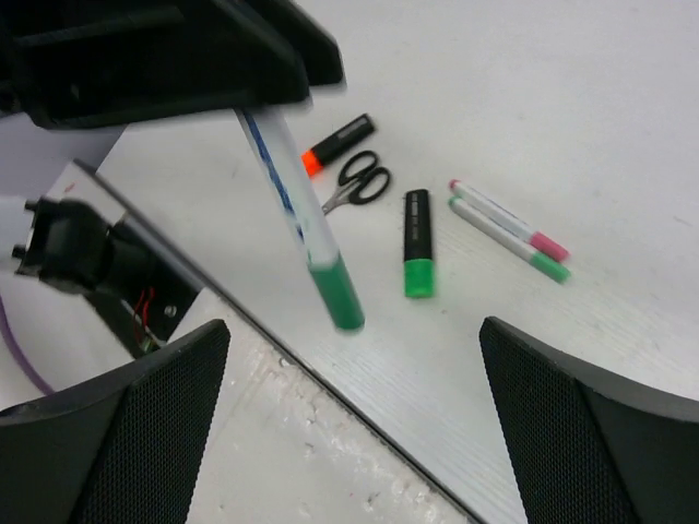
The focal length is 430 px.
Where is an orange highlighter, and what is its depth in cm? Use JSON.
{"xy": [326, 152], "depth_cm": 46.8}
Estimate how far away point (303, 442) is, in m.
0.389
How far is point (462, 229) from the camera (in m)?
0.394
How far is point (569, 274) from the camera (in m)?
0.345
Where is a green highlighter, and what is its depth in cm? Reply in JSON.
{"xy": [418, 266], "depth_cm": 38.4}
